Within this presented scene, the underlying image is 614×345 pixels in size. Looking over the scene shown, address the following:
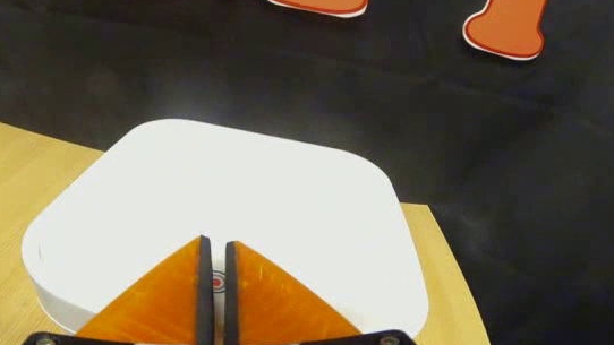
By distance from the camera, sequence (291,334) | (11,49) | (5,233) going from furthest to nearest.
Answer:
(11,49), (5,233), (291,334)

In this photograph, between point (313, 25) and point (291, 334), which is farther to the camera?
point (313, 25)

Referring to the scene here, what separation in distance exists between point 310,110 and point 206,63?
0.17m

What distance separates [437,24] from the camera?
443 millimetres

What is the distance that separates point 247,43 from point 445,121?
342 millimetres

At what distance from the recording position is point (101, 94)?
1.768 ft

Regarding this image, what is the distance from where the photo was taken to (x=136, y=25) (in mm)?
446

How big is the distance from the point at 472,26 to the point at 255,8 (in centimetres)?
31.1

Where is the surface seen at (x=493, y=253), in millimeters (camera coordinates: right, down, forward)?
(434, 231, 739)

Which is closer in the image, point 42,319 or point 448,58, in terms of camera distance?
point 42,319

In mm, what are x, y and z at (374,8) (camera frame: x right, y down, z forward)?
(99, -234, 429)

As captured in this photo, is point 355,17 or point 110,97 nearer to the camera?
point 355,17

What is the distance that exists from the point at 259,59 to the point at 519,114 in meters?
0.45

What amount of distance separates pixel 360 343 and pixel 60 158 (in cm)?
71.1

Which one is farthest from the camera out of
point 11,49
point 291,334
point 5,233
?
point 11,49

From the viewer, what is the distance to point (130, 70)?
50.2 centimetres

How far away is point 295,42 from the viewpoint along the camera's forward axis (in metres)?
0.47

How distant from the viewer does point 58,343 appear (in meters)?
0.06

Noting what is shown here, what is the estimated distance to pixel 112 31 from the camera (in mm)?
452

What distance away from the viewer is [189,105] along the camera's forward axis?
543 mm

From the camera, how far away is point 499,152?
601 millimetres

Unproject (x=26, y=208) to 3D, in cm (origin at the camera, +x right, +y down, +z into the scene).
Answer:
(-43.2, 9.3, 45.6)
